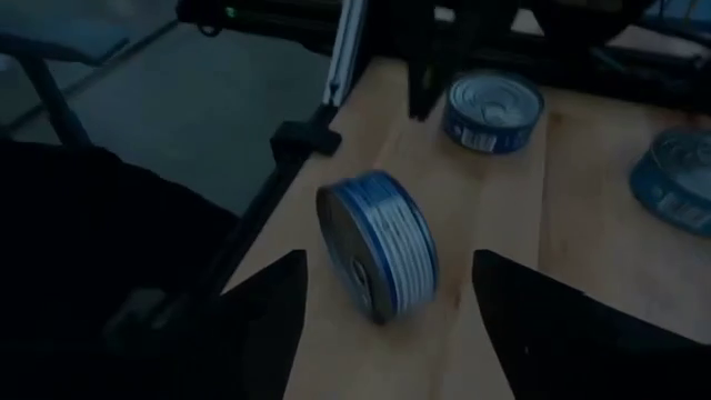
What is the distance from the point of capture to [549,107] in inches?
14.60

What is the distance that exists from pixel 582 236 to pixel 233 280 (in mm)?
256

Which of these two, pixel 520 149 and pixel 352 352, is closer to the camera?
pixel 352 352

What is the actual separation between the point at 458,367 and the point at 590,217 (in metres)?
0.164

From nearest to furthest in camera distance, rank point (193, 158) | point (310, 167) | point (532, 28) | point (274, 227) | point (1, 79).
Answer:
1. point (274, 227)
2. point (310, 167)
3. point (532, 28)
4. point (193, 158)
5. point (1, 79)

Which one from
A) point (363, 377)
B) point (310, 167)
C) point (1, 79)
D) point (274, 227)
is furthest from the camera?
point (1, 79)

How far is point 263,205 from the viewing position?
0.289 m

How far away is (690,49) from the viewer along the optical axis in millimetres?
382

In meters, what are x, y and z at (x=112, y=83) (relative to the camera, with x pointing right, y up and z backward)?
(-1.237, 0.599, -1.802)

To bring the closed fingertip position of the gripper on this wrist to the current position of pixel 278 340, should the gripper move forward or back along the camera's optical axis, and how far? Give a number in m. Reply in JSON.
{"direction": "back", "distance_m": 0.031}

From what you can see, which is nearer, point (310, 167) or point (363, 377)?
point (363, 377)

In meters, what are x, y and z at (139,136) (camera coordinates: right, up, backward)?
(-0.931, 0.283, -1.527)

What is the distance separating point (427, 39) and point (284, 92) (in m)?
1.622

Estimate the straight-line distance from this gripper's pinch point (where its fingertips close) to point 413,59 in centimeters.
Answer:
12.3

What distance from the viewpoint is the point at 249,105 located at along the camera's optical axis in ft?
5.404

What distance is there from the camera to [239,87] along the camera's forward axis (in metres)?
1.744

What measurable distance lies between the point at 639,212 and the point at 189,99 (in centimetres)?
180.1

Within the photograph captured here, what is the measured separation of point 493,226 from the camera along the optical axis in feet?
0.898

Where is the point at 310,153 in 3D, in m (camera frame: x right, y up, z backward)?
(-0.042, 0.044, -0.327)

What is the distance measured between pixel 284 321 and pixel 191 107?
1.793 metres

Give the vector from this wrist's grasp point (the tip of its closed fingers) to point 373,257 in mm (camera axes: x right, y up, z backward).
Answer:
(-3, -8, -62)

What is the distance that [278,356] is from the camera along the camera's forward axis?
0.258ft

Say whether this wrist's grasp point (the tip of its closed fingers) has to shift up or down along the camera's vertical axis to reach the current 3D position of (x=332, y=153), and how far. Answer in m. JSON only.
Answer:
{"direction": "up", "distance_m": 0.062}

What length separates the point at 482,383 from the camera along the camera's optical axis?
0.666 feet

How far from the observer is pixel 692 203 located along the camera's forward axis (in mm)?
255

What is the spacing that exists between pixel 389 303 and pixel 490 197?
0.513 ft

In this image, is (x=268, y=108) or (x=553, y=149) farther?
(x=268, y=108)
